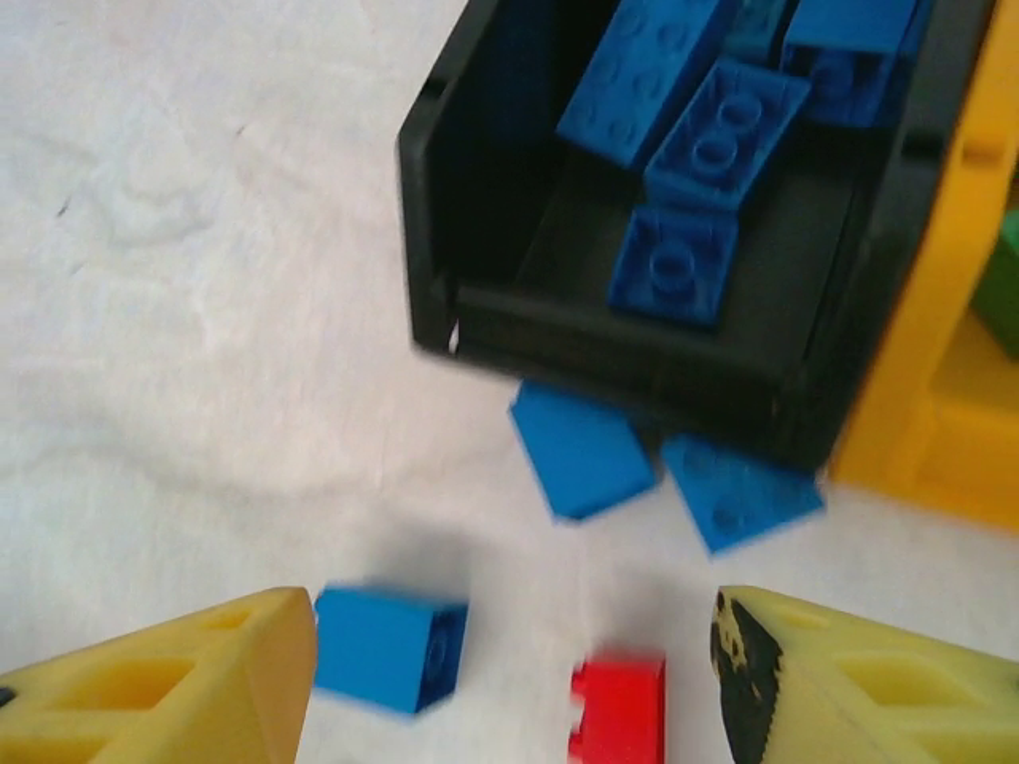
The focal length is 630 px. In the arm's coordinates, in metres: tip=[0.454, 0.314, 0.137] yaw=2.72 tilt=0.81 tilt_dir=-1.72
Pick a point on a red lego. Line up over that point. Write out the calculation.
Red lego: at (621, 688)
Going straight down, the gripper lands at: (612, 599)
Offset right in the picture ≈ 0.005 m
Offset up in the picture ≈ -0.022 m
Picture right, in the arm's axes = (cos(yaw), sin(yaw)) = (cos(2.72), sin(2.72)) = (-0.912, 0.409)
Picture up, in the arm's axes = (-sin(yaw), cos(yaw)) = (-0.409, -0.912)
Move = offset right * picture right + offset up * picture up = 0.005 * (-0.912, 0.409) + (-0.022) * (-0.409, -0.912) = (0.004, 0.022) m
New position = tip + move = (0.454, 0.314) + (0.004, 0.022) = (0.458, 0.336) m
Distance to move = sqrt(0.004^2 + 0.022^2) = 0.022 m
Lined up before moving (within 0.02 m)? 0.022 >= 0.02, so no
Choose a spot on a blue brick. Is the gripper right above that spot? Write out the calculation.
Blue brick: at (659, 46)
Going straight down, the gripper lands at: (612, 599)
Offset right in the picture ≈ 0.031 m
Offset up in the picture ≈ 0.167 m
Picture right, in the arm's axes = (cos(yaw), sin(yaw)) = (cos(2.72), sin(2.72)) = (-0.912, 0.409)
Picture up, in the arm's axes = (-sin(yaw), cos(yaw)) = (-0.409, -0.912)
Move = offset right * picture right + offset up * picture up = 0.031 * (-0.912, 0.409) + 0.167 * (-0.409, -0.912) = (-0.097, -0.140) m
New position = tip + move = (0.454, 0.314) + (-0.097, -0.140) = (0.357, 0.174) m
Distance to move = sqrt((-0.097)^2 + (-0.140)^2) = 0.170 m
Lined up (within 0.02 m)? 0.170 >= 0.02, so no
